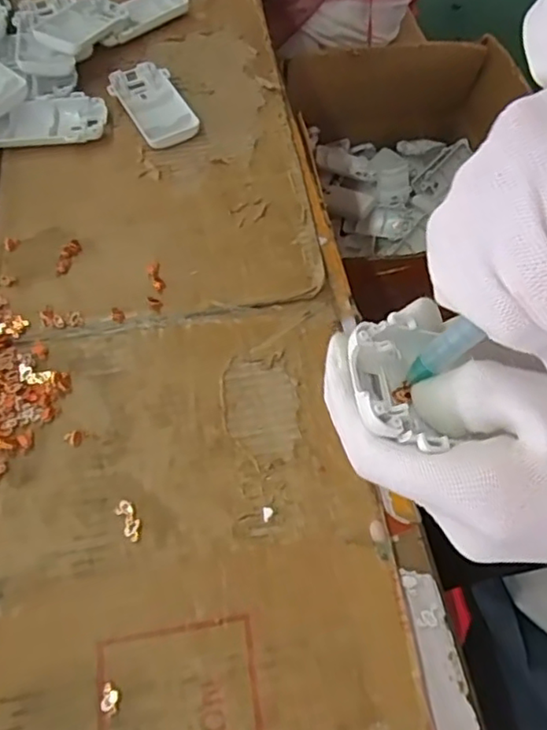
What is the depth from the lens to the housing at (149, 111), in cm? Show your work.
Opposite edges: (128, 68), (180, 145)
True size parallel to the image plane: about 7.7 cm
Size in pixels = sqrt((180 - 128)^2 + (145 - 68)^2) = 93 px
Focal length: about 610 px
Depth = focal length * true size / size in pixels = 610 * 7.7 / 93 = 50.5 cm
